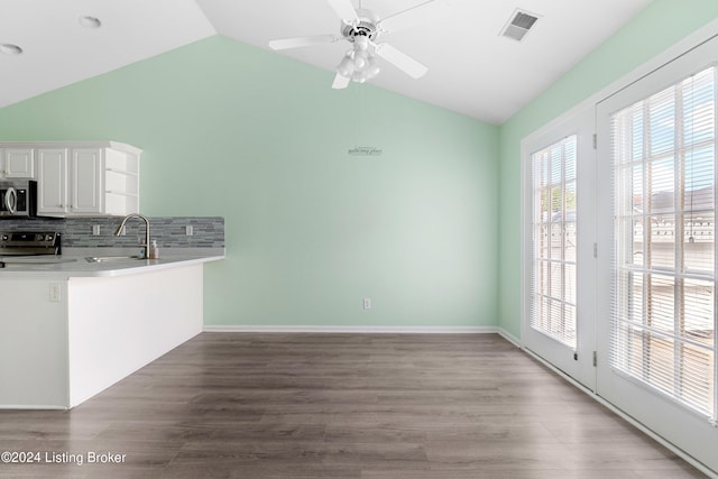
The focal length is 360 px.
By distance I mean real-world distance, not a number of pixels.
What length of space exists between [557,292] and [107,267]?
11.0 feet

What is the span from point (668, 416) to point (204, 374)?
2965 mm

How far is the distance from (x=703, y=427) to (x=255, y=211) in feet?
12.7

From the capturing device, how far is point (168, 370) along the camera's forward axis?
2924 millimetres

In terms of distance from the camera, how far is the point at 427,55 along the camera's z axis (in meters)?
3.13

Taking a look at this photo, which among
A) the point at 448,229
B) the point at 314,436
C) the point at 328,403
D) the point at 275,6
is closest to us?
the point at 314,436

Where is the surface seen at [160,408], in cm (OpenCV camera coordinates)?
(-123, 106, 226)

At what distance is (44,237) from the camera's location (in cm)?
398

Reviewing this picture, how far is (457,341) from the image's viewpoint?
3.77 m

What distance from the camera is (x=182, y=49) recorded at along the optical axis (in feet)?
13.5

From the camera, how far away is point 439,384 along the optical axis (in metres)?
2.67

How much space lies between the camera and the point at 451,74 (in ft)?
11.0

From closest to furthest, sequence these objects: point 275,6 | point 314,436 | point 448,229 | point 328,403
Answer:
point 314,436
point 328,403
point 275,6
point 448,229

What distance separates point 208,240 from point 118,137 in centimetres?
155

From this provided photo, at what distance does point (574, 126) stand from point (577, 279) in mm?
1139

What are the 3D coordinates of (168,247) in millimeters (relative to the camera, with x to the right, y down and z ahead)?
(-2156, 89, 4102)

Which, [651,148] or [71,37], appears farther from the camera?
[71,37]

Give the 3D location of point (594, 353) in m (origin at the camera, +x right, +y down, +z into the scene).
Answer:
(1.61, 0.78, 2.47)

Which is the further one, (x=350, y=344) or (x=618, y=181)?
(x=350, y=344)

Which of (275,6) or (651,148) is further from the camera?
(275,6)

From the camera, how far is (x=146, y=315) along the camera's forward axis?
3111 mm

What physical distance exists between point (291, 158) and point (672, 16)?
10.8 ft

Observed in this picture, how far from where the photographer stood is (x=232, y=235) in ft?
13.5
